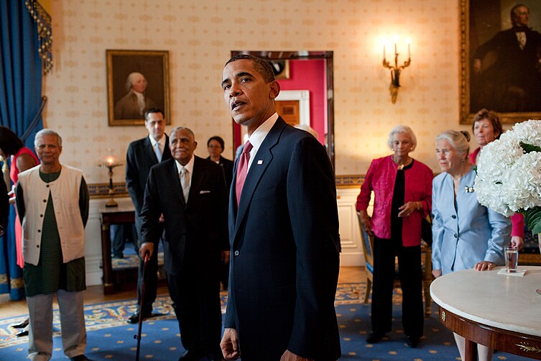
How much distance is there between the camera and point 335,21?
6.58 meters

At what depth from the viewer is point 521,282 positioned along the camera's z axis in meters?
2.31

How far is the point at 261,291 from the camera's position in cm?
176

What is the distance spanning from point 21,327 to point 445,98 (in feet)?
18.1

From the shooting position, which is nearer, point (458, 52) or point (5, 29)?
point (5, 29)

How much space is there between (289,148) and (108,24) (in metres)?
5.07

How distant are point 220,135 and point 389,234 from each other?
2.95 meters

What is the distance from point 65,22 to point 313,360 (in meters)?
5.49

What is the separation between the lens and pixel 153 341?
4.12 meters

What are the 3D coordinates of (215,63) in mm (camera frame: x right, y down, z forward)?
(-679, -1432, 6343)

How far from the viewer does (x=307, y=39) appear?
653 centimetres

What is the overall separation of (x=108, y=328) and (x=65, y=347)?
779 mm

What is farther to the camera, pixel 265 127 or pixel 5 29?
pixel 5 29

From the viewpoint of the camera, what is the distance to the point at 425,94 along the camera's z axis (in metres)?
6.75

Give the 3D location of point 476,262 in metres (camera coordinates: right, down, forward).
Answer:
(1.17, 0.47, 2.95)

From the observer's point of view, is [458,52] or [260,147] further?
[458,52]

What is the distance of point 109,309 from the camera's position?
5.02 m

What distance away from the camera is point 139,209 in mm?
4788

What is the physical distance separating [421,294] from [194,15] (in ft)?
13.8

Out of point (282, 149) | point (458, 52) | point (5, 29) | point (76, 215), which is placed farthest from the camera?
point (458, 52)

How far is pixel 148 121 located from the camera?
491 cm

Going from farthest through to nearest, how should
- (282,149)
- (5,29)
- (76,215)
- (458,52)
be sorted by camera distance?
(458,52) > (5,29) > (76,215) > (282,149)

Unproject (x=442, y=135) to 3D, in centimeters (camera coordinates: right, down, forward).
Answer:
(107, -28, 323)
